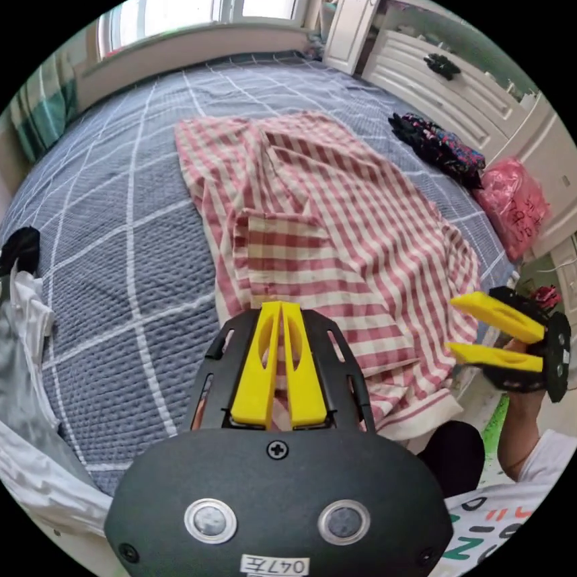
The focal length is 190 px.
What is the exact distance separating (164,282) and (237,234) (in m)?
0.104

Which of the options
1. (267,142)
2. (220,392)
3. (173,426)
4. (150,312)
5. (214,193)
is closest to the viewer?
(220,392)

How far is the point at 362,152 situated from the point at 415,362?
394 mm

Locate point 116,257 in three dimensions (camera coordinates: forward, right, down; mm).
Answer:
(188, -230, -47)

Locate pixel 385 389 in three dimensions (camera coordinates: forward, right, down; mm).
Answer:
(159, 100, 99)

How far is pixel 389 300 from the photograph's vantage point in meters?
0.216

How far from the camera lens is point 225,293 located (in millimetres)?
177

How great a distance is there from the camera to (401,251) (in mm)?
261

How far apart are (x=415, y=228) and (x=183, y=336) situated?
15.47 inches

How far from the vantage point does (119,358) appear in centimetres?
14.6

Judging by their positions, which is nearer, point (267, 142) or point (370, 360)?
point (370, 360)

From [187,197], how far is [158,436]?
12.17 inches

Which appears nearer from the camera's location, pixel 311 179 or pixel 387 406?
pixel 387 406

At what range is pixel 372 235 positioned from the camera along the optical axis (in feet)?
0.882

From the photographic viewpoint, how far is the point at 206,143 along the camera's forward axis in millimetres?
263

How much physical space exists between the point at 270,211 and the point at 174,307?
16.5 cm

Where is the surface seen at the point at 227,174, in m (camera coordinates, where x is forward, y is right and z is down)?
(0.235, -0.085, -0.165)

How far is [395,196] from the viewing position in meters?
0.314

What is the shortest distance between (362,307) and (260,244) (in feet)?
0.406

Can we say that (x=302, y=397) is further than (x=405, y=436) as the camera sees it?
No

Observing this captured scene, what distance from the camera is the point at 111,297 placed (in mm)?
169

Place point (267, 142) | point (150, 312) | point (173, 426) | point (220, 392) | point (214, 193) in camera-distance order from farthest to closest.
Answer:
point (267, 142)
point (214, 193)
point (150, 312)
point (173, 426)
point (220, 392)

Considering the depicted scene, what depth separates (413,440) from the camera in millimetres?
178
